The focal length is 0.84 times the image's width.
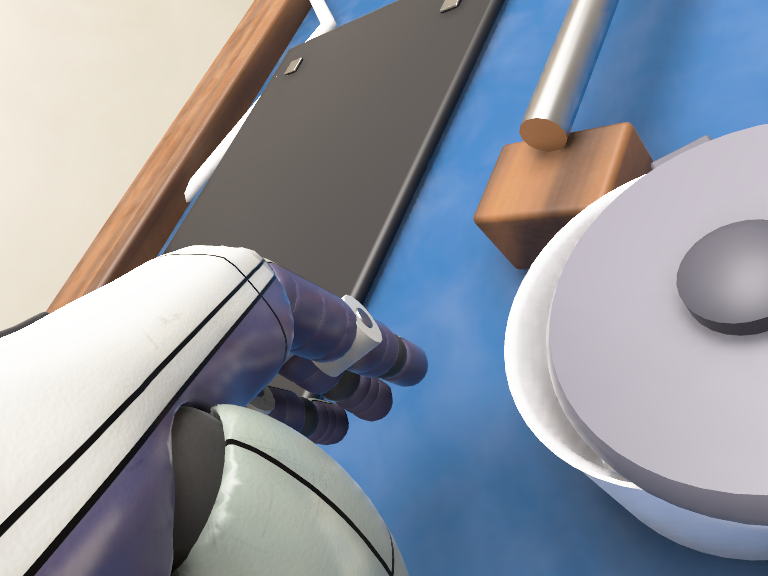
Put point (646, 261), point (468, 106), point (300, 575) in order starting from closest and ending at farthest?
point (300, 575) → point (646, 261) → point (468, 106)

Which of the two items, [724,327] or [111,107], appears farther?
[111,107]

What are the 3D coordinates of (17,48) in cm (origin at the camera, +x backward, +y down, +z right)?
(-105.2, -38.8, -59.4)

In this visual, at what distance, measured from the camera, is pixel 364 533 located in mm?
87

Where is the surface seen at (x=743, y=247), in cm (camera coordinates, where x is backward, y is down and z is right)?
(-13.4, -0.8, 7.4)

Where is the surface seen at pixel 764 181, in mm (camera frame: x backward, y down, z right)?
(-150, -25, 88)

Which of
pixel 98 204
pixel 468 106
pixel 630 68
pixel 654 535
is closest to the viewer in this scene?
pixel 654 535

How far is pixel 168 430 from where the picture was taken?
3.02 inches

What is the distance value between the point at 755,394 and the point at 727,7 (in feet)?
0.74

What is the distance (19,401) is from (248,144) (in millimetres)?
492

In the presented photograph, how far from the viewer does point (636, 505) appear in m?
0.16

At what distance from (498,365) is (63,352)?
19.8 cm

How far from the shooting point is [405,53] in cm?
43.8

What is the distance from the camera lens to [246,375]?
4.11 inches

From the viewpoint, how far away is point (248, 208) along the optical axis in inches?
18.18

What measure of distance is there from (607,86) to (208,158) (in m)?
0.38

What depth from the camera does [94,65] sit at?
44.68 inches

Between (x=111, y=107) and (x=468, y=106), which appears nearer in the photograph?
(x=468, y=106)

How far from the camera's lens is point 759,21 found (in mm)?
266

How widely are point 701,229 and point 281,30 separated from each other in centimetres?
57.5

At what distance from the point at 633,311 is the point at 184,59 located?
1.26 m

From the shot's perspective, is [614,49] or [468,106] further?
[468,106]

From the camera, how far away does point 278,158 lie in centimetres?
47.7
